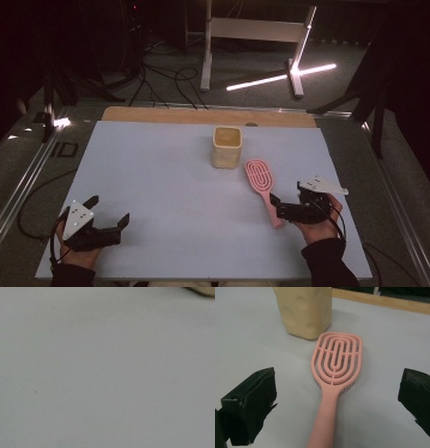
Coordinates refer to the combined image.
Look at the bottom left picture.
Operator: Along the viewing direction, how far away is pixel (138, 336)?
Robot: 294 mm.
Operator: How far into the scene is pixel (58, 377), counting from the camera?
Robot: 238 mm.
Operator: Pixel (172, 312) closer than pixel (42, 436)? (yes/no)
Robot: No.
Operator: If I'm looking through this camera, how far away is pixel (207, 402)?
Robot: 223 mm.
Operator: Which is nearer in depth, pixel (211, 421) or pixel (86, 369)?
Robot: Pixel (211, 421).
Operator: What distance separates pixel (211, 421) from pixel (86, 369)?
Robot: 102 mm.
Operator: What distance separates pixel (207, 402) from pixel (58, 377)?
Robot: 113 mm.
